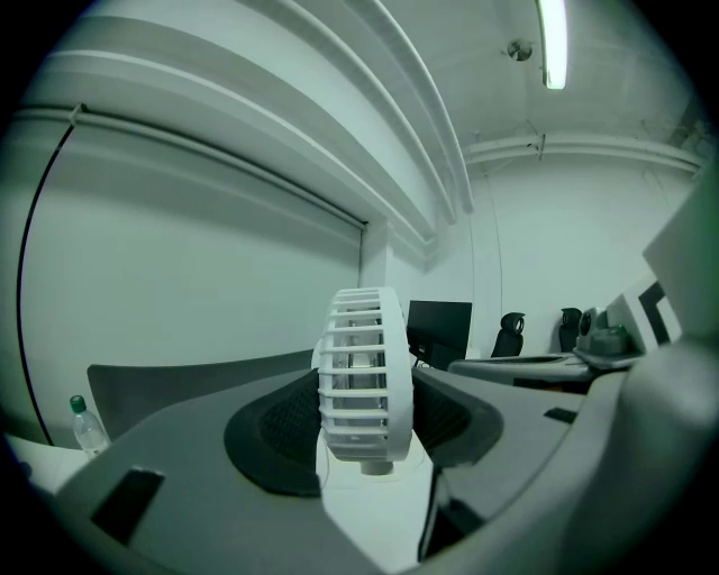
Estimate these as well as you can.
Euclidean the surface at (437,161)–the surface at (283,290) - 2221 mm
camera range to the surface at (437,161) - 1691 mm
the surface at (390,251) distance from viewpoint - 1156 mm
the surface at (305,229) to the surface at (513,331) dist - 1520 mm
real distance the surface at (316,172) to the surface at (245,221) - 395 mm
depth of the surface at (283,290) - 750 mm
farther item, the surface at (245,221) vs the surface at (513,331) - the surface at (513,331)
